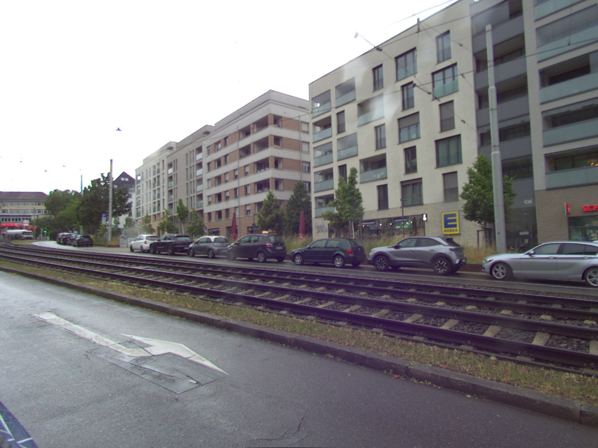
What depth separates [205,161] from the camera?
66.1 meters

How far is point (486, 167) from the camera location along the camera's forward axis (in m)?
21.5

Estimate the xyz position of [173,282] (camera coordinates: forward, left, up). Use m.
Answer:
(11.74, 3.97, -1.81)

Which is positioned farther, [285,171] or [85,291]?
[285,171]

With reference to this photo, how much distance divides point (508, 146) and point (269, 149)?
30496mm

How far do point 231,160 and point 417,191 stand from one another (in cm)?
3386

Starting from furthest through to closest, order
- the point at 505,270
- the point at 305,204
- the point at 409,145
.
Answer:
the point at 305,204 → the point at 409,145 → the point at 505,270

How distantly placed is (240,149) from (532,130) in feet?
131

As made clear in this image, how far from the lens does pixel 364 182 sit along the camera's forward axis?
123 feet

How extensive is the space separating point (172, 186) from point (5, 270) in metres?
66.9

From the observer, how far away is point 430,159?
105ft

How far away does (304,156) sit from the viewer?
5414 cm

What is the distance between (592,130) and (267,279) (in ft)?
77.0

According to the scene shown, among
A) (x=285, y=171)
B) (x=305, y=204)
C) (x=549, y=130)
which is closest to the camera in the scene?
(x=549, y=130)

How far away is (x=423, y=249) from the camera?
51.0 feet

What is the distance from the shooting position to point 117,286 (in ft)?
30.7

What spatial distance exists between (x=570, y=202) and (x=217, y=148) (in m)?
52.1

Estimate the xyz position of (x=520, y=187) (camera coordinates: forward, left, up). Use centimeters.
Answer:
(2663, -1556, 253)

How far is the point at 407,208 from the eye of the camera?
1323 inches

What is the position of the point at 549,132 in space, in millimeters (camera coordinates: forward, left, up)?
(25192, -16663, 5898)

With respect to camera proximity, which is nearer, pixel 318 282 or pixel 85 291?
pixel 85 291

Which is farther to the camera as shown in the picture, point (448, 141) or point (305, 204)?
point (305, 204)

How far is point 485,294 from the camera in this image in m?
9.26
